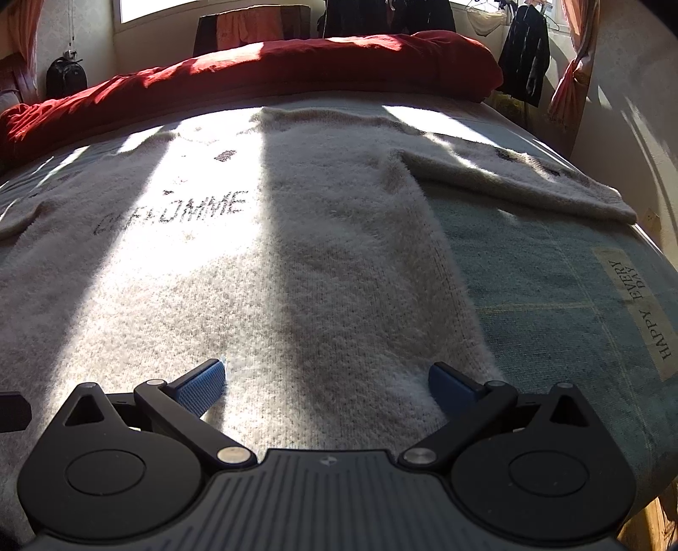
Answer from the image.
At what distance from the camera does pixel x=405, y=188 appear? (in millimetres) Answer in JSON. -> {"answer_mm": 237}
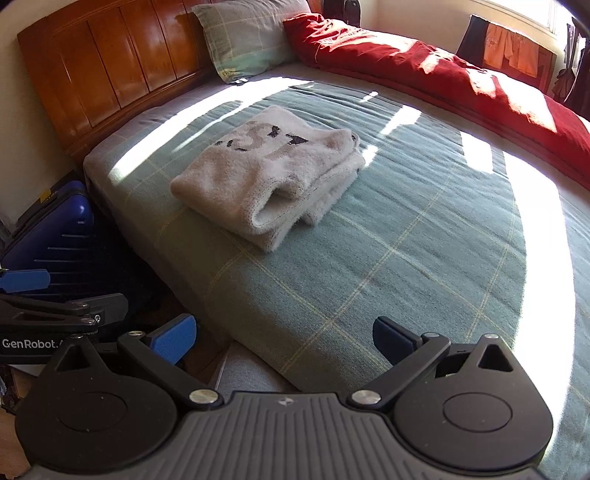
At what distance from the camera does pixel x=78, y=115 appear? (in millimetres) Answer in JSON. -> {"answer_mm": 610}
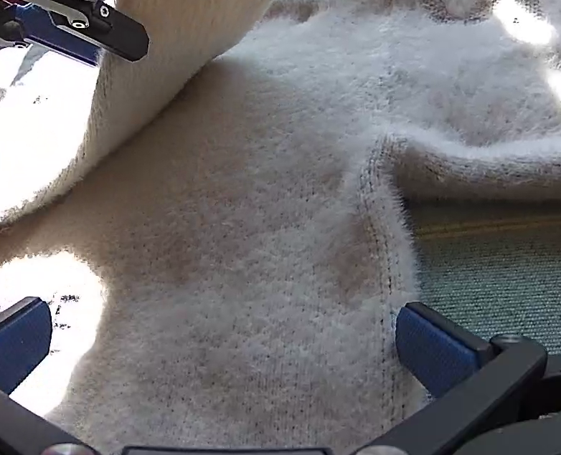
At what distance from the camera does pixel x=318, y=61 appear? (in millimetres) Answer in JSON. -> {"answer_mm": 284}
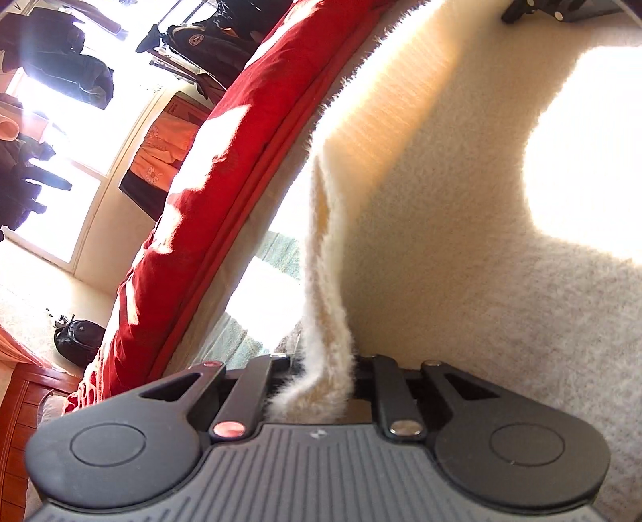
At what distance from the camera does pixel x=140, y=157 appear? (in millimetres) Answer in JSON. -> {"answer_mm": 1277}
